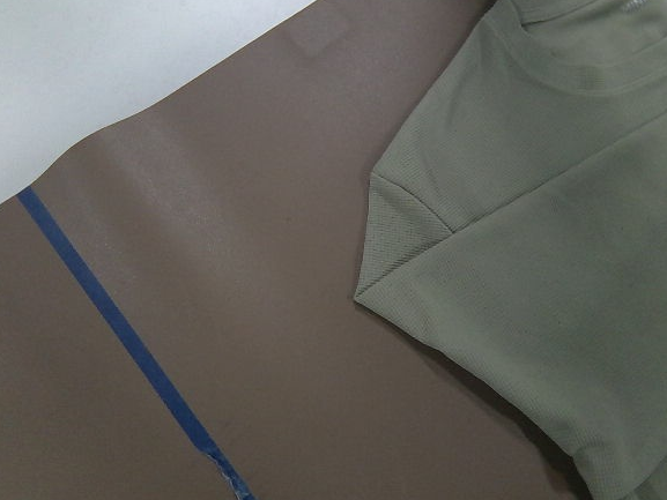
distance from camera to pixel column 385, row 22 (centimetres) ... 38.0
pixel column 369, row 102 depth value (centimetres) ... 36.8
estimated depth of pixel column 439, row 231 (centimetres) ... 35.1
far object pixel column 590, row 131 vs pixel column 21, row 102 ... pixel column 21, row 102
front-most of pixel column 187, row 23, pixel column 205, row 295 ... pixel column 205, row 295
